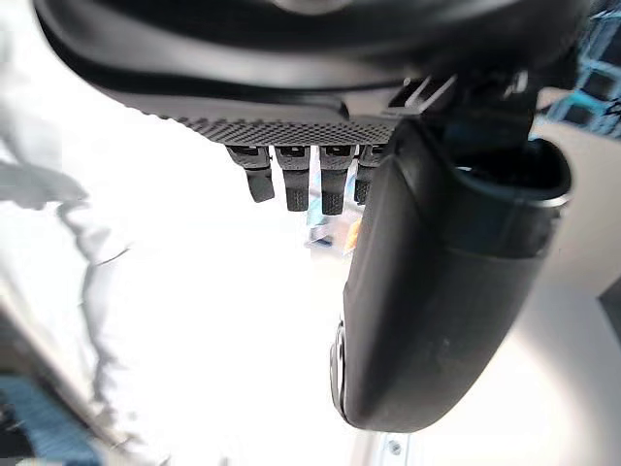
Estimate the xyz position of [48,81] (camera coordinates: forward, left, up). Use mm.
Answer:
(259, 248, 139)

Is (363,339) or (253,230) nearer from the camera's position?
(363,339)

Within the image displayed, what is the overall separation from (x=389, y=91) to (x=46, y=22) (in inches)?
2.17

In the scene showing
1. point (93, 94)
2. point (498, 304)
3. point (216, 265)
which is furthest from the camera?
point (216, 265)

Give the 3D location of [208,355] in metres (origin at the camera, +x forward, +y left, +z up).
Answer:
(0.529, 0.214, -0.211)

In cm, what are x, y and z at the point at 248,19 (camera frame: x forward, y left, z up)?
(4.2, 1.1, 3.1)

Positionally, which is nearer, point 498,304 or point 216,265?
point 498,304

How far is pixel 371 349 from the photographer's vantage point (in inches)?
2.18

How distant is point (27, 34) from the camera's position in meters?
0.24

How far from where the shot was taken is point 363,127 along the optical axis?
0.07 metres

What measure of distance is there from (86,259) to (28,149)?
0.14m

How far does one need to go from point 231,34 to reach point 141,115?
37.6 cm

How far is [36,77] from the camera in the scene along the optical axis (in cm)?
25.1

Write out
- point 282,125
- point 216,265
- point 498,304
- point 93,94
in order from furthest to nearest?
point 216,265
point 93,94
point 282,125
point 498,304

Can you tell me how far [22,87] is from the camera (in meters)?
0.25

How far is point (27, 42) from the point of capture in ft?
0.78

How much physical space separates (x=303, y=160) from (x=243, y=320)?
0.45m

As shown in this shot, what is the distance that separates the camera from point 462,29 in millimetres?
40

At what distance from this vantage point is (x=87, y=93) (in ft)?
0.94

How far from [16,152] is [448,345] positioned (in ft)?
1.28

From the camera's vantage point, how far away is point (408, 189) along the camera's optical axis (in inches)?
1.87

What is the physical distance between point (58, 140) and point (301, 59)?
0.35 meters

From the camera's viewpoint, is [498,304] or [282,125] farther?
[282,125]
